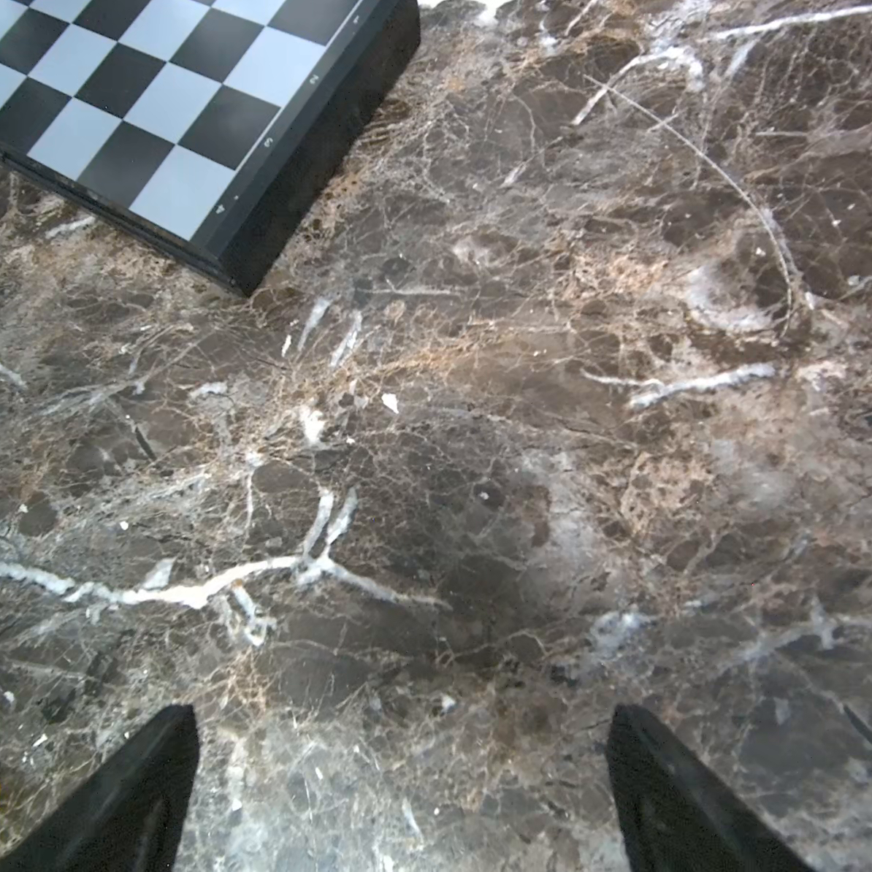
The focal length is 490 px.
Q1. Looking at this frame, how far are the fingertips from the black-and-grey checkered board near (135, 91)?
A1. ~0.251 metres

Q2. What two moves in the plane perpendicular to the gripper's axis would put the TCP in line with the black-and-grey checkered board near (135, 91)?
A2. left: 0.115 metres, up: 0.120 metres

